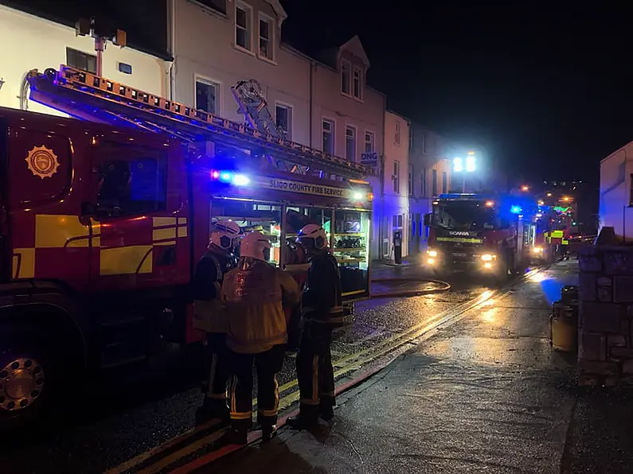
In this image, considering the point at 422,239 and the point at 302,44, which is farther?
the point at 422,239

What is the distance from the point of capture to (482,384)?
615 cm

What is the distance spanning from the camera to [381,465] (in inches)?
159

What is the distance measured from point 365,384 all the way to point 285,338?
2.04 meters

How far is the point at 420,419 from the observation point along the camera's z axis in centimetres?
501

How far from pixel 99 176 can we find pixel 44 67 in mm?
7329

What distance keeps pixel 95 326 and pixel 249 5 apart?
46.7ft

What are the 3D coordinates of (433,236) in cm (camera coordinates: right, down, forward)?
(394, -1, 1862)

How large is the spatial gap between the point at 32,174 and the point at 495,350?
20.7ft

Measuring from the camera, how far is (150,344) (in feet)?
17.9

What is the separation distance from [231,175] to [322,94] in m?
15.5

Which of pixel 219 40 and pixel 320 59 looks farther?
pixel 320 59

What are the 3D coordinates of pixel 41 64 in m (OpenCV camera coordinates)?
(-5.45, -3.43, 10.95)

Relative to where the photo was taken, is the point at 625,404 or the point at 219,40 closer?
the point at 625,404

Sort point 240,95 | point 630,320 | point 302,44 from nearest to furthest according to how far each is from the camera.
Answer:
point 630,320 → point 240,95 → point 302,44

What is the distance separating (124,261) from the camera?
17.2 feet

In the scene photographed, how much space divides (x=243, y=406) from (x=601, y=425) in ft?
10.2

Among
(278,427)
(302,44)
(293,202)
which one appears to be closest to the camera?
(278,427)

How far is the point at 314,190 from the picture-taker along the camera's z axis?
8008mm

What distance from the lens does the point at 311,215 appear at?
8.02 meters

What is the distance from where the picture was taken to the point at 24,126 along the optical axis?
4.61m

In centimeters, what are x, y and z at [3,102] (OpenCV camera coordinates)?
(-578, -248, 1021)

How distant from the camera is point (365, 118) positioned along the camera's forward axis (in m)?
24.7
